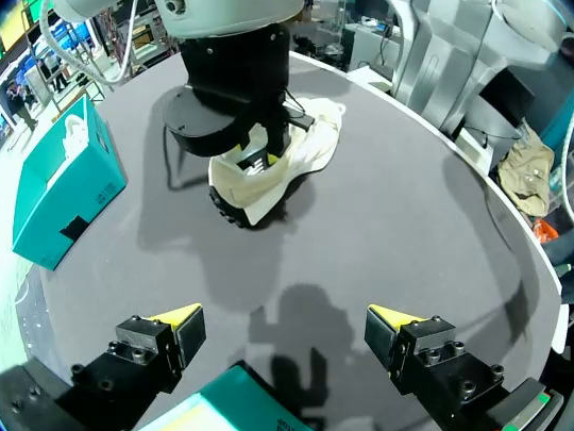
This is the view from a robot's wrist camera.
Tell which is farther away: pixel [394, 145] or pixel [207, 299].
pixel [394, 145]

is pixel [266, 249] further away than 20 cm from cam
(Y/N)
Y

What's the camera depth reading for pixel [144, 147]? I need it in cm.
43.1

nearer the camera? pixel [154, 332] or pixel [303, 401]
pixel [154, 332]

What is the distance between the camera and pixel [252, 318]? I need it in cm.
27.6

